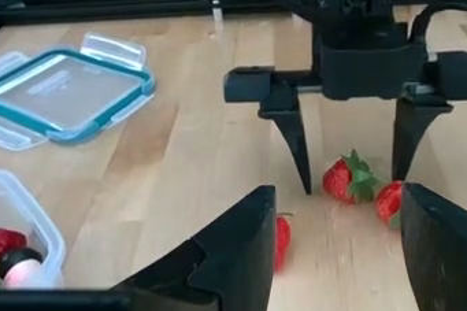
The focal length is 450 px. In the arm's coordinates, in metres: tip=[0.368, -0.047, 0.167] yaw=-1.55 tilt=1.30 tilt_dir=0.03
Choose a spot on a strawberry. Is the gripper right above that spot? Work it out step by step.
Strawberry: at (348, 180)
Spot straight below the gripper: below the picture
Offset right in the picture ≈ 0.024 m
Offset up in the picture ≈ 0.166 m
Picture right, in the arm's axes = (cos(yaw), sin(yaw)) = (cos(-1.55), sin(-1.55)) = (0.021, -1.000)
Picture up, in the arm's axes = (-sin(yaw), cos(yaw)) = (1.000, 0.021)
Move = offset right × picture right + offset up × picture up = 0.024 × (0.021, -1.000) + 0.166 × (1.000, 0.021) = (0.167, -0.021) m
Goal = tip + move = (0.368, -0.047) + (0.167, -0.021) = (0.535, -0.068) m
Length of the move = √(0.167² + (-0.021)²) = 0.168 m
Lined up (within 0.02 m)? 0.168 ≥ 0.02, so no
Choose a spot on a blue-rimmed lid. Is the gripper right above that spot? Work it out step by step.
Blue-rimmed lid: at (67, 93)
Spot straight below the gripper: below the picture
Offset right in the picture ≈ -0.253 m
Offset up in the picture ≈ 0.321 m
Picture right, in the arm's axes = (cos(yaw), sin(yaw)) = (cos(-1.55), sin(-1.55)) = (0.021, -1.000)
Picture up, in the arm's axes = (-sin(yaw), cos(yaw)) = (1.000, 0.021)
Move = offset right × picture right + offset up × picture up = -0.253 × (0.021, -1.000) + 0.321 × (1.000, 0.021) = (0.316, 0.260) m
Goal = tip + move = (0.368, -0.047) + (0.316, 0.260) = (0.684, 0.213) m
Length of the move = √(0.316² + 0.260²) = 0.409 m
Lined up (within 0.02 m)? 0.409 ≥ 0.02, so no
